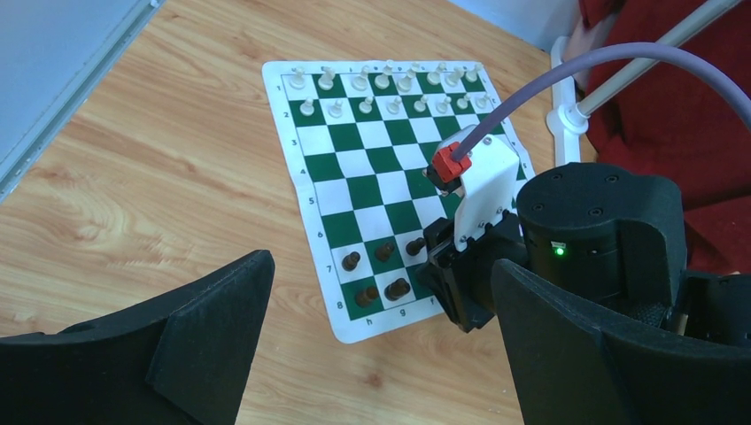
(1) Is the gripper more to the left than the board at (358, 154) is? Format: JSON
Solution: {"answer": false}
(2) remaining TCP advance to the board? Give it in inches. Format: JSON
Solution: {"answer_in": 10.1}
